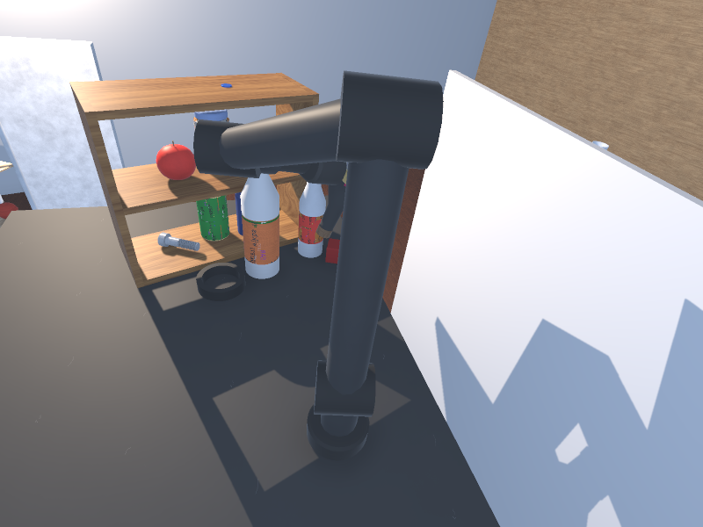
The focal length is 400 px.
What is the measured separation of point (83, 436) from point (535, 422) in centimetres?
87.6

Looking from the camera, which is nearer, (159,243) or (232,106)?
(232,106)

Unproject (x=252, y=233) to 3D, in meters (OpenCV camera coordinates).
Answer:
(-0.200, -0.061, 0.802)

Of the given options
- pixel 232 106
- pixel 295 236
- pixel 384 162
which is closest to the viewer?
pixel 384 162

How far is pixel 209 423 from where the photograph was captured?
0.603m

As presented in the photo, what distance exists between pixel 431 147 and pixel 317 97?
565 millimetres

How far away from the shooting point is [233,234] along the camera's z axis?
3.189 feet

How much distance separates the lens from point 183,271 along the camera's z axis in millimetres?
853

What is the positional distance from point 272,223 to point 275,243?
54 millimetres

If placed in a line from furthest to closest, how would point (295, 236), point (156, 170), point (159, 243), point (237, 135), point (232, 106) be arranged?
point (295, 236) > point (159, 243) > point (156, 170) > point (232, 106) > point (237, 135)

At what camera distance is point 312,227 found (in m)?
0.901

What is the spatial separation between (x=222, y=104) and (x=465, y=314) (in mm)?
818

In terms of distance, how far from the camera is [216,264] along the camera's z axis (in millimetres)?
859

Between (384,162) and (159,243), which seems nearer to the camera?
(384,162)

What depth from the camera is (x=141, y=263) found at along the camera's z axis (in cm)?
85.2

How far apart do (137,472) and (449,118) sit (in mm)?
1060

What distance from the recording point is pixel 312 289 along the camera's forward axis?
2.842ft

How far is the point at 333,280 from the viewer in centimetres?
89.7

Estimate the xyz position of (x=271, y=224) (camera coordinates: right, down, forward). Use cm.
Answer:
(-16.1, -7.9, 80.0)

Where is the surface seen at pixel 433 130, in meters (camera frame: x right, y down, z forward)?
(0.064, -0.103, 0.306)

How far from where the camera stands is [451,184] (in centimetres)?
113.2

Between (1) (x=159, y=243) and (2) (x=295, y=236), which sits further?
(2) (x=295, y=236)

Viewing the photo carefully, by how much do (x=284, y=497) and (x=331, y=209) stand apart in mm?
475
